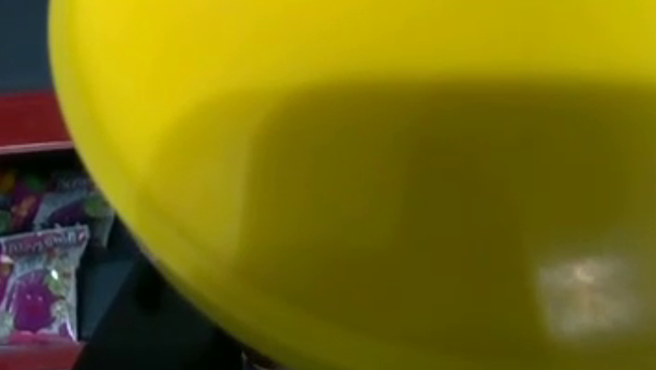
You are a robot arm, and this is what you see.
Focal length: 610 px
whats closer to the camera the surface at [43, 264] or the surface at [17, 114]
the surface at [17, 114]
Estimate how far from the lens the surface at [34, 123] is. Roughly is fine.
around 0.38 m
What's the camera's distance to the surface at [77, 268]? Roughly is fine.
around 0.73 m
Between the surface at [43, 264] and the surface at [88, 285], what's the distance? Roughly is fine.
around 0.06 m
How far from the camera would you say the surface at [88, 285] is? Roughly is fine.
around 0.75 m
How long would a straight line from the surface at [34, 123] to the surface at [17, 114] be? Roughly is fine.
around 0.01 m
